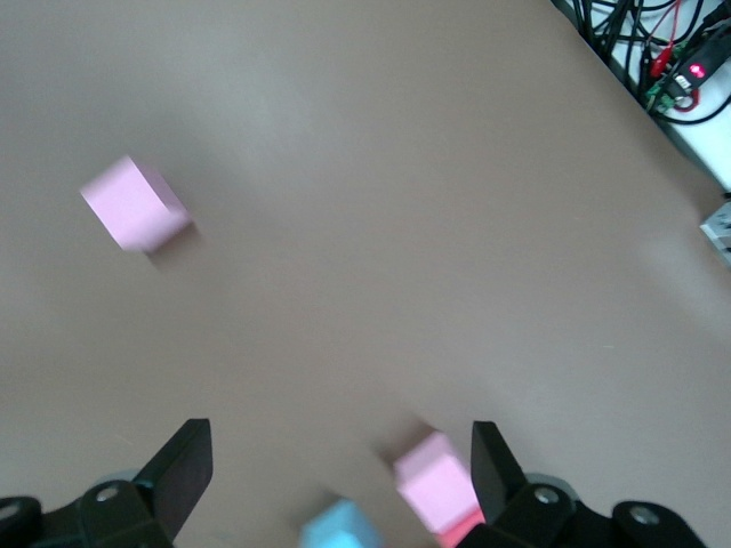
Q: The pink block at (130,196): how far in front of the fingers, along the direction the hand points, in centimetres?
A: Still 28.6 centimetres.
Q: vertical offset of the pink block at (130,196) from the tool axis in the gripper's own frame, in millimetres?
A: The gripper should go 119 millimetres up.
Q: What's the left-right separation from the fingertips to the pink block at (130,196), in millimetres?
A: Best guess: 228 millimetres to the left.
